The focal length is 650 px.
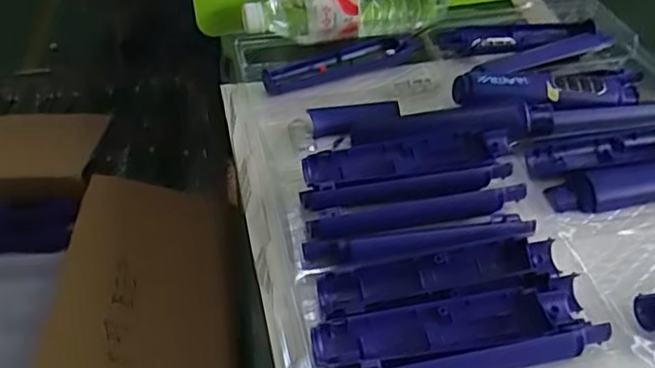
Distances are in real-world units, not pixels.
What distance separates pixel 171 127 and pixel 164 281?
428 mm

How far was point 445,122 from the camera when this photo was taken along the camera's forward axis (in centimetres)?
54.7

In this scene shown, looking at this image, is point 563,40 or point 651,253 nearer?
point 651,253

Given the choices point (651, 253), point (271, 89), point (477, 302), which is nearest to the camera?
point (477, 302)

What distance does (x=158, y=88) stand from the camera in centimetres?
117.4

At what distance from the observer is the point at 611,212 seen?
516 millimetres

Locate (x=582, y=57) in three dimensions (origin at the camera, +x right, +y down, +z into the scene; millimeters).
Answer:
(266, -132, 673)

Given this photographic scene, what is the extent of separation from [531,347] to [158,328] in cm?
46.8

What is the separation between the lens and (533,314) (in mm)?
420

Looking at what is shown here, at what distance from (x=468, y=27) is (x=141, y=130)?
1.972 feet

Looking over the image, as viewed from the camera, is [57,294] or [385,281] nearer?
[385,281]

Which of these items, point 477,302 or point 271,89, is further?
point 271,89

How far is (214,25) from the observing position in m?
0.73

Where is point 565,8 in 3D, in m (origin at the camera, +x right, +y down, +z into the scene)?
(0.271, -0.200, 0.733)

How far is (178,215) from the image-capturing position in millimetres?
739

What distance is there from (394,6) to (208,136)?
42.1 centimetres

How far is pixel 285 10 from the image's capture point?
0.71 m

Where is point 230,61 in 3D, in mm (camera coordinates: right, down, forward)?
(-100, -126, 660)

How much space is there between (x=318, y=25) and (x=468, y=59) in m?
0.17

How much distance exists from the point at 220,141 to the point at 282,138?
471 millimetres

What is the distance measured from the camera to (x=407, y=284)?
0.45 metres

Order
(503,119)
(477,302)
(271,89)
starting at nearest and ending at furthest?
(477,302) → (503,119) → (271,89)

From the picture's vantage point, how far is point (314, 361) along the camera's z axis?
39.4 cm
